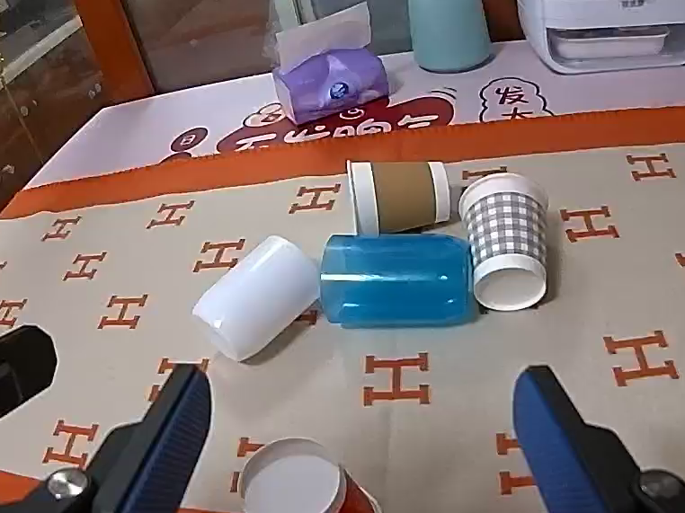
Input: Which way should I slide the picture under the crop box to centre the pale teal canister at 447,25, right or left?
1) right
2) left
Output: 2) left
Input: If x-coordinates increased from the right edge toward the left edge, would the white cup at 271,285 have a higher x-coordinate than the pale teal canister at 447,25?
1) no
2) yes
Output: 2) yes
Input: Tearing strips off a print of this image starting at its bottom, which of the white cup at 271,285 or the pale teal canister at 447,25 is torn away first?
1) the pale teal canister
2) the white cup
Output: 2) the white cup
